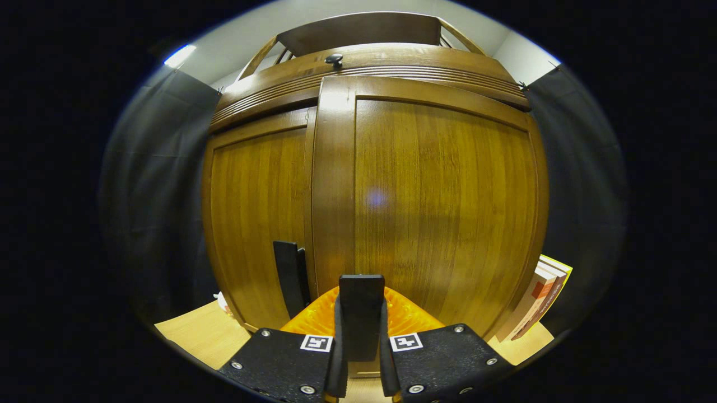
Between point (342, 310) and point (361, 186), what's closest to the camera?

point (342, 310)

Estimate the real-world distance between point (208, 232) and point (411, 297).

approx. 37.1 centimeters

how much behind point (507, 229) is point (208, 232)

approx. 10.4 centimeters

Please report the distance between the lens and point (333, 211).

approx. 15.3 centimeters

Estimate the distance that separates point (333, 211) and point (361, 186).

approx. 3.5 centimeters

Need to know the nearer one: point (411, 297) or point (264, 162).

point (411, 297)

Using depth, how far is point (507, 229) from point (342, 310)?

approx. 19.6 centimeters

